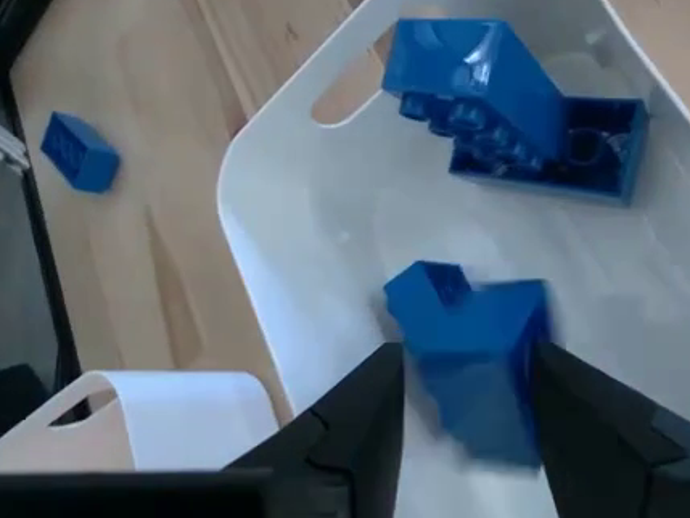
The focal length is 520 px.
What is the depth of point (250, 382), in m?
0.276
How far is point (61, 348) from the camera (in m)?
0.391
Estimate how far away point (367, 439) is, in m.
0.067
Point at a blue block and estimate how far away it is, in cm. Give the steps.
Location: (84, 158)
Edges: (61, 171), (98, 133)
Span in pixels = √((98 − 61)² + (171 − 133)²) = 53 px
Physical span ≈ 3.9 cm
Distance = focal length × physical span / span in pixels = 520 × 3.9 / 53 = 38.3 cm
